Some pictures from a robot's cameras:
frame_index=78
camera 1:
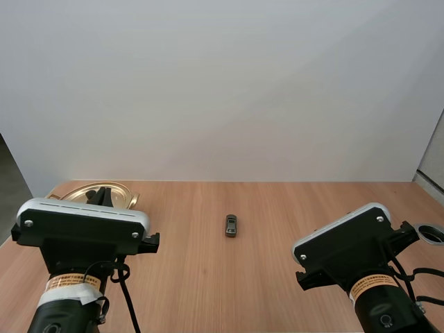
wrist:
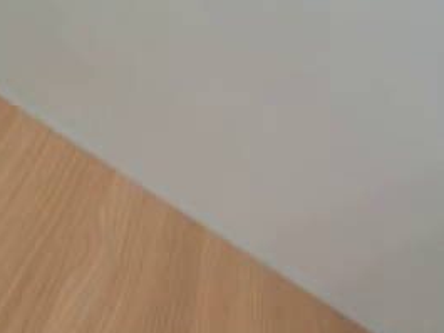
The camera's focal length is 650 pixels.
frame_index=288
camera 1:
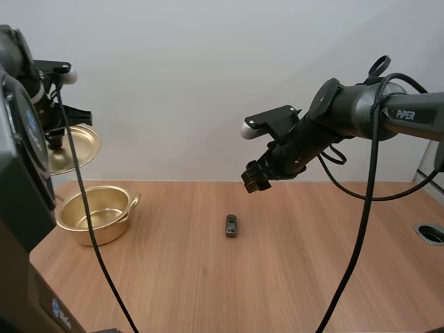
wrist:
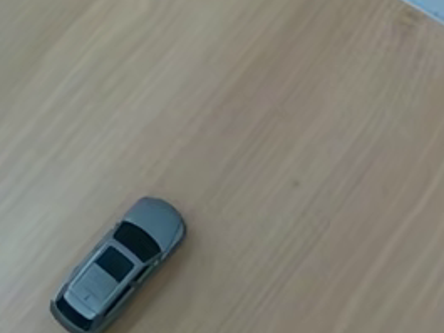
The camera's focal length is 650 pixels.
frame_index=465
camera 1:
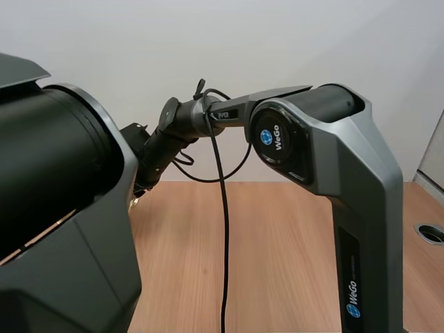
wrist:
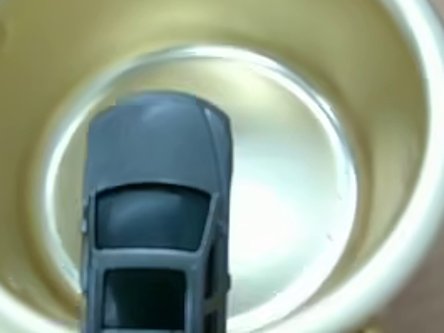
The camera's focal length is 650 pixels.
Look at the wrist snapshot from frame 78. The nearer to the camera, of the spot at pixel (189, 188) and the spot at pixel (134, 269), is the spot at pixel (134, 269).
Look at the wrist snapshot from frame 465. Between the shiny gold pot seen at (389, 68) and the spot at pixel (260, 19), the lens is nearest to the shiny gold pot seen at (389, 68).
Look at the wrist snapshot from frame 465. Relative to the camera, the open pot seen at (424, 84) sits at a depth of 0.188 m.
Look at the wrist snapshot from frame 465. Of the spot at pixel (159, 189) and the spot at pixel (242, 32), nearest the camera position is the spot at pixel (159, 189).
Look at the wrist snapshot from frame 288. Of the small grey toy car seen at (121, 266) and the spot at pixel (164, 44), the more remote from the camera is the spot at pixel (164, 44).
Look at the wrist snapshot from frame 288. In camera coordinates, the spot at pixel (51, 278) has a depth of 0.286 m.
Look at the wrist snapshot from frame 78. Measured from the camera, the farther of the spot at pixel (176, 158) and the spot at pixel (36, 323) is the spot at pixel (176, 158).
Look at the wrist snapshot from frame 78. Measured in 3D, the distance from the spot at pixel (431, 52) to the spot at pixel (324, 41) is 0.075 m.
